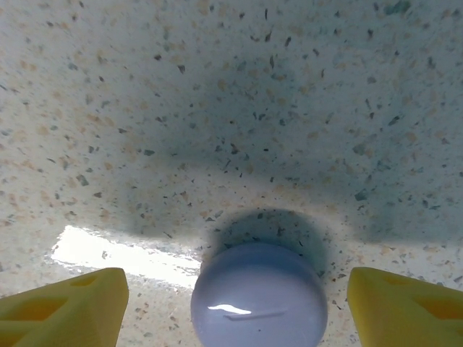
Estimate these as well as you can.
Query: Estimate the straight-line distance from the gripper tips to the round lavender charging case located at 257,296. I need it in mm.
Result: 8 millimetres.
